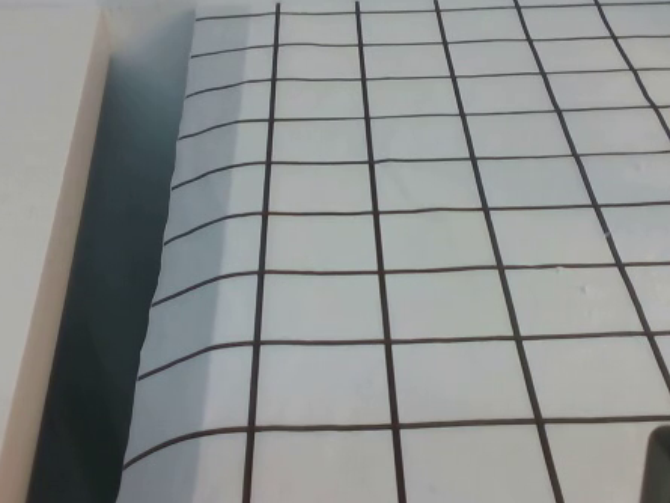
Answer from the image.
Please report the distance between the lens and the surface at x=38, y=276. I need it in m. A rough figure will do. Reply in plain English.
Around 0.39 m.
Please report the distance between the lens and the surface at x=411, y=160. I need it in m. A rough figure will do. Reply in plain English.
Around 0.47 m.
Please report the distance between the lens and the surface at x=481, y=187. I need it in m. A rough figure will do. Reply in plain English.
Around 0.46 m.
